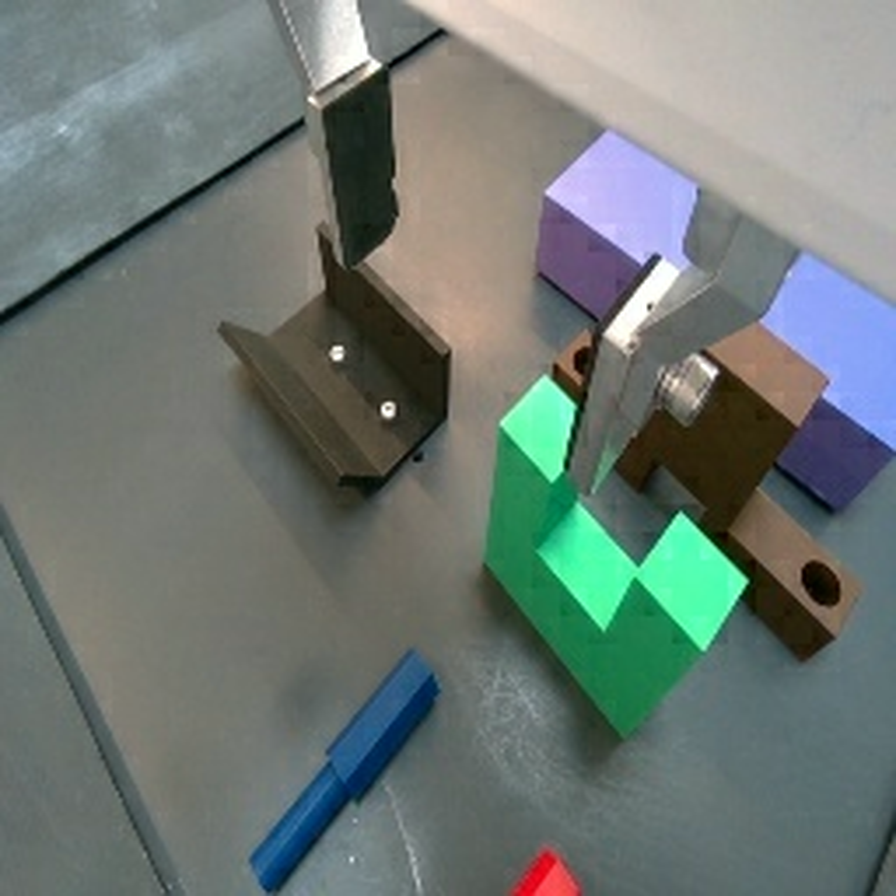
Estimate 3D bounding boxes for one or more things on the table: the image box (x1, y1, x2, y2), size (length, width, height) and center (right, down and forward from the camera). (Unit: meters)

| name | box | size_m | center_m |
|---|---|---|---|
| green block | [486, 378, 746, 735] | [0.098, 0.033, 0.100] | [0.063, 0.044, 0.254] |
| black metal bracket | [220, 224, 452, 486] | [0.124, 0.087, 0.047] | [-0.072, -0.039, 0.340] |

